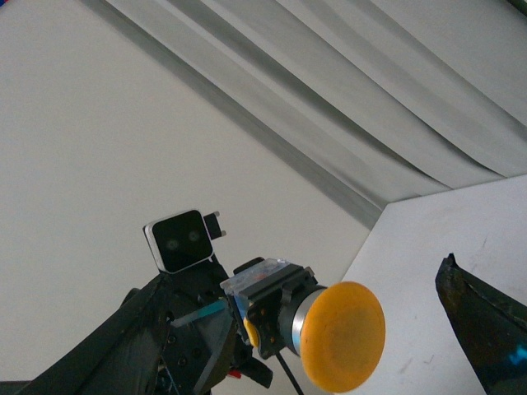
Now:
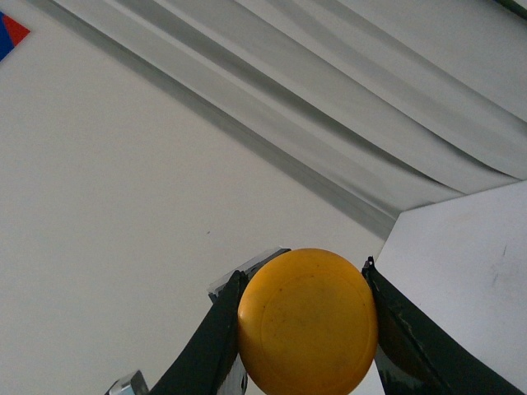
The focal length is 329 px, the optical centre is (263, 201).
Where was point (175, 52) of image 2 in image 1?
[177, 23]
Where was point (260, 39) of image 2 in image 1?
[266, 16]
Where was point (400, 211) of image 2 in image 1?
[387, 203]
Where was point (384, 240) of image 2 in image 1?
[369, 230]
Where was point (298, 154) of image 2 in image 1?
[292, 138]
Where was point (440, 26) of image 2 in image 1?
[447, 17]
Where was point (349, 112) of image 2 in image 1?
[348, 98]
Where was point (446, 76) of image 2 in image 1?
[447, 69]
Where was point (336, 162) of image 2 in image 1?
[329, 149]
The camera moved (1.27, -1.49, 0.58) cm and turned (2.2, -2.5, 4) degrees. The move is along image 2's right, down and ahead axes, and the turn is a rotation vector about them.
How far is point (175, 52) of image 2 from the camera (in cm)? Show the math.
Match in image 1: (177, 23)
Lens distortion: small
Corrected for the turn = (177, 23) rotated by (-2.2, 2.5, -4) degrees = (182, 47)
Parallax in x = 182 − 175 = 7 px, too small to triangulate
Depth by eye ≈ 73.1 cm
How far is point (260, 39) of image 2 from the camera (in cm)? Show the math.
Match in image 1: (266, 16)
Lens distortion: small
Corrected for the turn = (266, 16) rotated by (-2.2, 2.5, -4) degrees = (268, 32)
Parallax in x = 268 − 260 = 8 px, too small to triangulate
Depth by eye ≈ 54.7 cm
